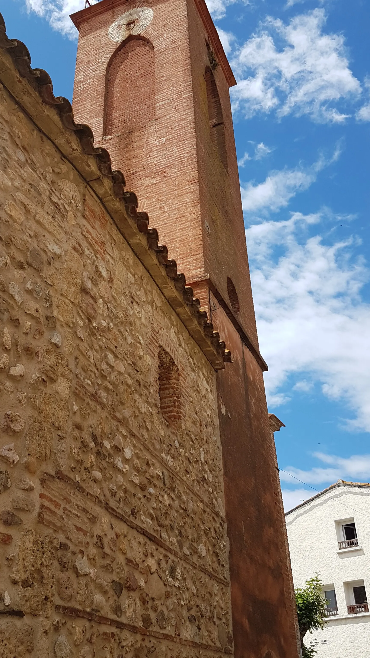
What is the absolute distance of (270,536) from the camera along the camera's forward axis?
8.19m

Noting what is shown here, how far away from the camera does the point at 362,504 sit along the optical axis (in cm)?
2123

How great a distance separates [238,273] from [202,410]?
4.20m

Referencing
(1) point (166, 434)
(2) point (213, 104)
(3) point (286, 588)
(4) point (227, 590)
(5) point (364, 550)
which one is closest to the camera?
(1) point (166, 434)

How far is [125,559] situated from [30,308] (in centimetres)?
172

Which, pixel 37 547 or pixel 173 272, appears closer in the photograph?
pixel 37 547

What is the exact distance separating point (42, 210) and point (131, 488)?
1934 millimetres

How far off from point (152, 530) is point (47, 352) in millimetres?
1730

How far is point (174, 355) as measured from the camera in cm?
585

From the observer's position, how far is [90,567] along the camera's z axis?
3378 mm

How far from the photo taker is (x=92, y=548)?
11.3 feet

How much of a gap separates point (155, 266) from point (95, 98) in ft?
22.6

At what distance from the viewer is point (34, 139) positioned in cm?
383

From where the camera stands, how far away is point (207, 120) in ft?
36.1

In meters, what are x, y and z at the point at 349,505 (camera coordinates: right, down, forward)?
(5.76, 6.18, 21.54)

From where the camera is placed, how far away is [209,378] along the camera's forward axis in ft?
23.0

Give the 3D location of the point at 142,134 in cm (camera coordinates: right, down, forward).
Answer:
(-72, -326, 1010)

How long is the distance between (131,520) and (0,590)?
1.52 meters

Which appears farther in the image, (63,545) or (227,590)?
(227,590)

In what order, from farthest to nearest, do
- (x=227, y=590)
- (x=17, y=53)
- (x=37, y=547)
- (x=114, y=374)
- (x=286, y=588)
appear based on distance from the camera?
(x=286, y=588)
(x=227, y=590)
(x=114, y=374)
(x=17, y=53)
(x=37, y=547)

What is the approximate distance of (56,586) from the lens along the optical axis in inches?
118

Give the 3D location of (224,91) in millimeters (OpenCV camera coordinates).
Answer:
(835, -5058, 12834)

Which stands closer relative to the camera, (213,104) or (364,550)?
(213,104)
